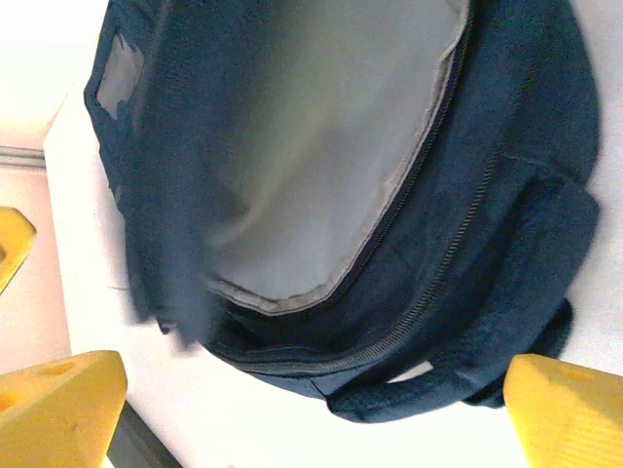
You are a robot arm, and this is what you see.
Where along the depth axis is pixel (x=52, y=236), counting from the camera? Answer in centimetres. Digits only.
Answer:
76.2
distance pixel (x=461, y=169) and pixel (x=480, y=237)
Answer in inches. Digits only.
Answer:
1.1
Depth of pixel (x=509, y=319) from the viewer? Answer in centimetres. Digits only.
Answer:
14.7
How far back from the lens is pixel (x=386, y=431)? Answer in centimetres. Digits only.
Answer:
24.2
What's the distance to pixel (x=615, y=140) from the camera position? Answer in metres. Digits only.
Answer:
0.161
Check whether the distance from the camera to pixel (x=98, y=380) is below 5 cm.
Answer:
no
